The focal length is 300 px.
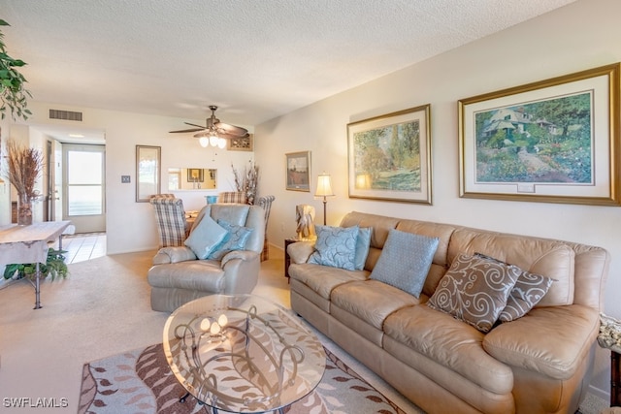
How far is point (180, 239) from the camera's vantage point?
4.32 meters

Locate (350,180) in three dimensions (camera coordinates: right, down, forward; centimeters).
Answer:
(51, -33, 385)

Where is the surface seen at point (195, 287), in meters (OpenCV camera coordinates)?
(-1.06, 0.74, 2.77)

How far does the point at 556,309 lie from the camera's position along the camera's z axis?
169cm

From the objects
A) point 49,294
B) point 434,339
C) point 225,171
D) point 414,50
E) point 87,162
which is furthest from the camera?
point 87,162

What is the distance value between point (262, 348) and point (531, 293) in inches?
63.0

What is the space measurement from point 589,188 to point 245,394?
2.39 m

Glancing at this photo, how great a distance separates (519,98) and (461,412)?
2.13 meters

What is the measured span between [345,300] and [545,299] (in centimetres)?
121

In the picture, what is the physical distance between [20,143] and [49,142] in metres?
1.81

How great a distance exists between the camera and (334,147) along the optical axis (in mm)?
4176

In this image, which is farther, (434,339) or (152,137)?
(152,137)

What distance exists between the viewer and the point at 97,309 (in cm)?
303

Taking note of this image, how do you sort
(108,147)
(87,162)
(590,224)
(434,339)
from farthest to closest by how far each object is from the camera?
(87,162)
(108,147)
(590,224)
(434,339)

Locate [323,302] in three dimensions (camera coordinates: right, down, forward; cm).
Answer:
(11, 78, 246)

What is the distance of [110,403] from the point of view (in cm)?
174

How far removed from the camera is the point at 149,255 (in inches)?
206

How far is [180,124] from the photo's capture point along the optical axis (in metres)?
5.65

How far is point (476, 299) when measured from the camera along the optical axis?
1.78 m

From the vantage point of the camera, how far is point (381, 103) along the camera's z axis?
341 cm

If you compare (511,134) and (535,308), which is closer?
(535,308)

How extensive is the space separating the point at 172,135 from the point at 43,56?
274 cm

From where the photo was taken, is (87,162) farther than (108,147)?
Yes
